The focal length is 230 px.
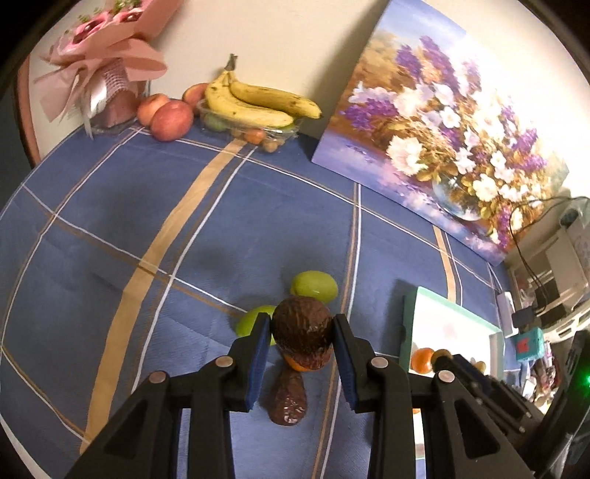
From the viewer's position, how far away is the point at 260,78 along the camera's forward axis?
331 millimetres

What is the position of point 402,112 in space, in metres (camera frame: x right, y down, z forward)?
(0.172, -0.244, 0.288)

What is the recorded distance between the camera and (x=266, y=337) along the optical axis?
10.3cm

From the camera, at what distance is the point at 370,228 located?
337 millimetres

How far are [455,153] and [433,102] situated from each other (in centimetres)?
10.5

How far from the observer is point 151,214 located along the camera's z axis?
23.1 centimetres

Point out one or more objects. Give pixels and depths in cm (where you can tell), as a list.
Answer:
- flower painting [443, 133]: 29.2 cm
- long dark brown fruit [288, 400]: 16.5 cm
- dark brown wrinkled fruit [301, 332]: 10.7 cm
- pink bouquet [107, 74]

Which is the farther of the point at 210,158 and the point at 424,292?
the point at 210,158

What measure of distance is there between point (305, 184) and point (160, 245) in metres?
0.230

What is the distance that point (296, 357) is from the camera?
0.113m

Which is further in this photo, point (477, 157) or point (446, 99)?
point (477, 157)

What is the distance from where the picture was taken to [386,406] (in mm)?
52

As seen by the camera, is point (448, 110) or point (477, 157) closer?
point (448, 110)

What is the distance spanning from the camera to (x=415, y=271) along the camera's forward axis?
1.070 feet

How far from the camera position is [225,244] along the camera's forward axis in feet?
0.810

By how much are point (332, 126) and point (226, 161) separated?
183 mm

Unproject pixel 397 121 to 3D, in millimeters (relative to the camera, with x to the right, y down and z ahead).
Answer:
(166, -231, 301)

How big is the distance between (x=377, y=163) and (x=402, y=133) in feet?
0.239
